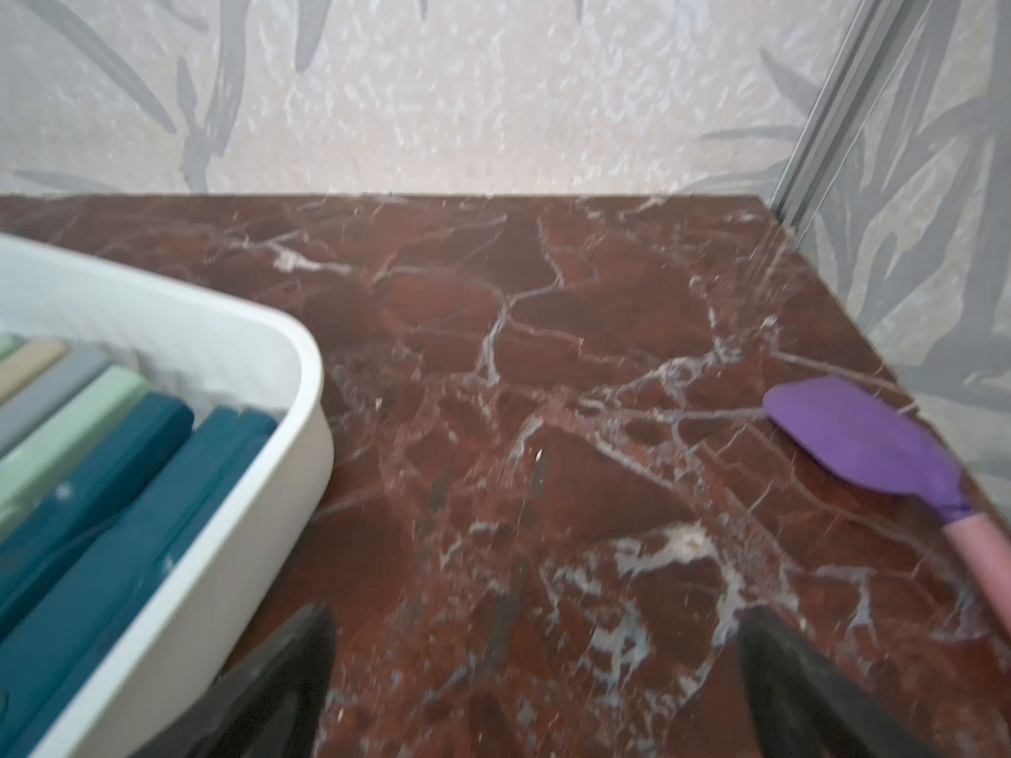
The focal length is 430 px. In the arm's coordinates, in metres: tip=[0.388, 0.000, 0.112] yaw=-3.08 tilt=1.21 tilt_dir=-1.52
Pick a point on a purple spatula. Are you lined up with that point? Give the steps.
Purple spatula: at (871, 439)
Spot straight below the gripper: (526, 705)
Offset right in the image ≈ 0.188 m
Offset up in the image ≈ 0.112 m
Image right, in the arm's axes = (cos(yaw), sin(yaw)) = (cos(-3.08), sin(-3.08)) = (-0.998, -0.062)
Image up, in the arm's axes = (-sin(yaw), cos(yaw)) = (0.062, -0.998)
Move = offset right × image right + offset up × image up = 0.188 × (-0.998, -0.062) + 0.112 × (0.062, -0.998) = (-0.181, -0.123) m
New position = tip + move = (0.388, 0.000) + (-0.181, -0.123) = (0.207, -0.123) m
Distance to move = √((-0.181)² + (-0.123)²) = 0.219 m
Lined up (within 0.02 m)? 0.219 ≥ 0.02, so no
